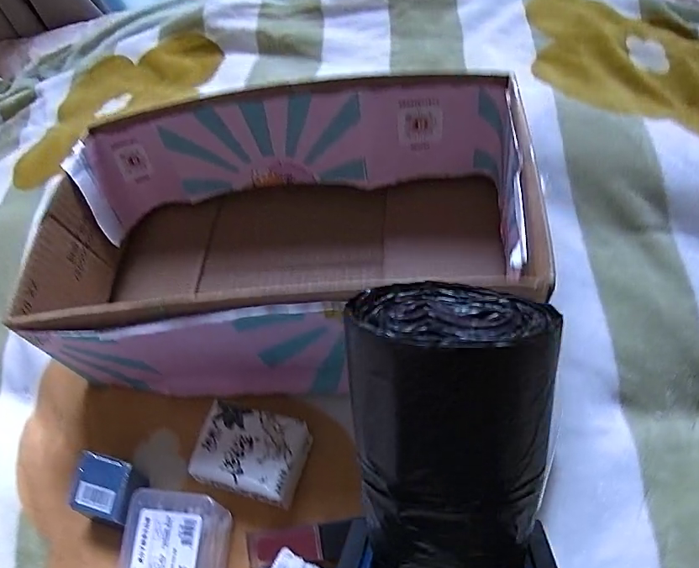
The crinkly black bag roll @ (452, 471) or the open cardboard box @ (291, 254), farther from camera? the open cardboard box
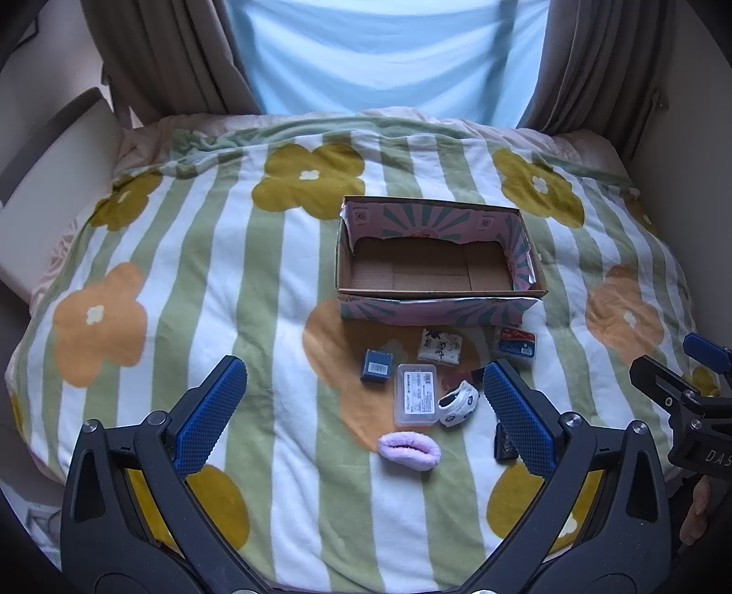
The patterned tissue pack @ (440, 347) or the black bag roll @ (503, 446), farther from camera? the patterned tissue pack
